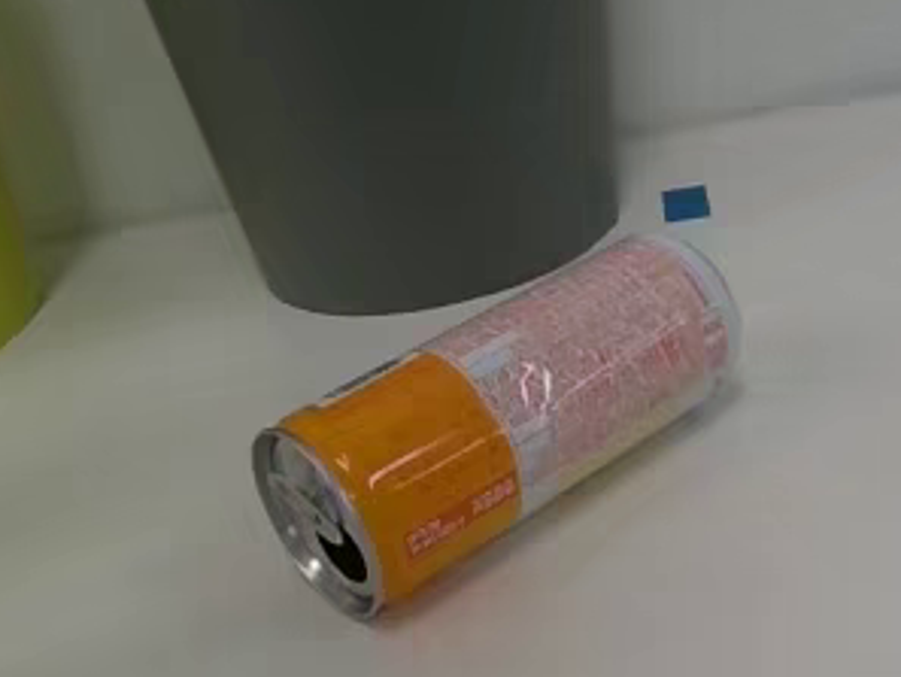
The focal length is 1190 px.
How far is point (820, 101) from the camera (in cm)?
58.4
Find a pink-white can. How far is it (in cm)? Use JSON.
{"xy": [502, 414], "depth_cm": 29.0}
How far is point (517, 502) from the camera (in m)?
0.296
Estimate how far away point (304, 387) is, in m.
0.419
